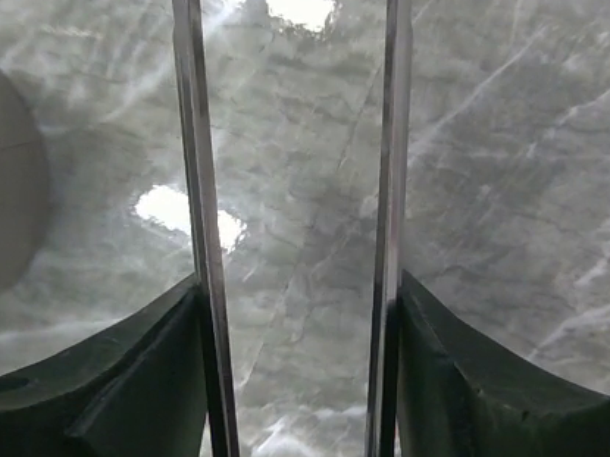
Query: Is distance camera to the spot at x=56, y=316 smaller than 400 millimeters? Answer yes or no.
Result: Yes.
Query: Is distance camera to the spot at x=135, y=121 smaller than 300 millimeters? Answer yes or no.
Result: Yes.
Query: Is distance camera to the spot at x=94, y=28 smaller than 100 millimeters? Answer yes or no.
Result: No.
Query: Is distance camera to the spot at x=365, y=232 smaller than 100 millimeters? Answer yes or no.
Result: No.
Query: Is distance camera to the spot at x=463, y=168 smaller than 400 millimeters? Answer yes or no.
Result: Yes.
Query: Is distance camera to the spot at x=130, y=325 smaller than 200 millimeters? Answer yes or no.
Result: Yes.
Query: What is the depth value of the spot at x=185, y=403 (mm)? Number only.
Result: 117
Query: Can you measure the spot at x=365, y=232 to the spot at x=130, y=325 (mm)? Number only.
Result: 99
